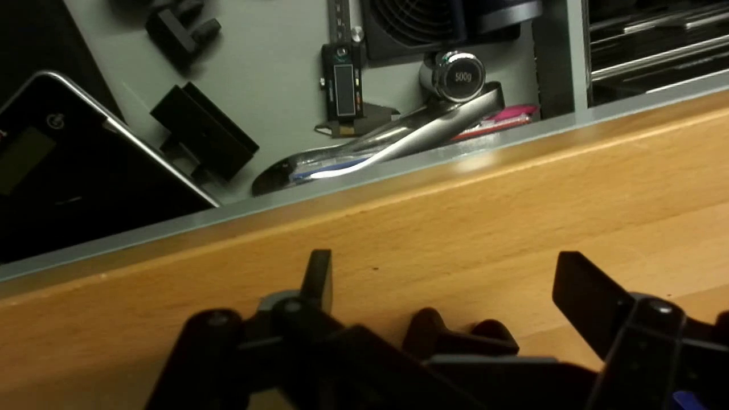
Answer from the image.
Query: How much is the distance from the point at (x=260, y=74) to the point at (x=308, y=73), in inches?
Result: Approximately 1.6 inches.
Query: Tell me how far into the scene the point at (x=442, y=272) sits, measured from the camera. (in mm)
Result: Approximately 249 millimeters.
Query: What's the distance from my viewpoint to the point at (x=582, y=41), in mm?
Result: Approximately 299 millimeters.
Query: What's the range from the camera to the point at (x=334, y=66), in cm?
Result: Approximately 33.2 centimeters.
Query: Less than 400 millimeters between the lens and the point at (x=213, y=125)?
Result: Yes.
